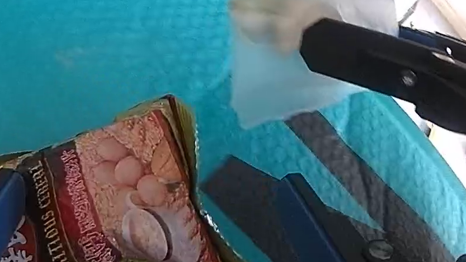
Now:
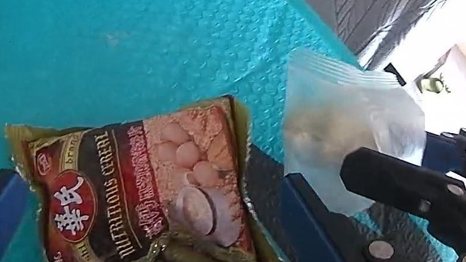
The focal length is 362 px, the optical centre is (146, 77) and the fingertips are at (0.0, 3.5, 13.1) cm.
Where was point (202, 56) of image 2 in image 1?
[171, 64]
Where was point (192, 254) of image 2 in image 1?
out of view
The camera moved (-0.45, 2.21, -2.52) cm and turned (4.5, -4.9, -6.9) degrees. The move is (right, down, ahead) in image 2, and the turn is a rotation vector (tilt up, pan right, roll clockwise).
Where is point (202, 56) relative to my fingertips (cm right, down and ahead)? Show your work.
In image 1: (171, 64)
Lens distortion: small
Without the rotation = (171, 64) rotated by (-4.5, 4.9, 6.9) degrees = (202, 97)
Shift in y = 97 - 56 = 41 px
Pixels from centre = 97 - 77 = 20 px
Depth = (focal length * move down - pixels from centre * move ahead) / shift = (362 * 2.21 - 20 * (-2.52)) / 41 = (800.02 - (-50.4)) / 41 = 850.42 / 41 = 20.7 cm
Right of the camera = (x - centre x) * depth / focal length = (202 - 146) * 20.7 / 362 = 3.2 cm
Down from the camera = (y - centre y) * depth / focal length = (56 - 77) * 20.7 / 362 = -1.2 cm
Offset = (right, down, depth) - fingertips = (3.2, -1.2, 20.7) - (0.0, 3.5, 13.1) = (3.2, -4.7, 7.6) cm
Between the fingers? no
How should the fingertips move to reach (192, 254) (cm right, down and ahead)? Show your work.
In image 1: out of view, so can't triangulate
Depth by eye ~ 12.2 cm
Right of the camera ~ 1.7 cm
Down from the camera ~ 6.5 cm
Offset = (right, down, depth) - fingertips = (1.7, 6.5, 12.2) - (0.0, 3.5, 13.1) = (1.7, 3.0, -0.9) cm
Between the fingers? no
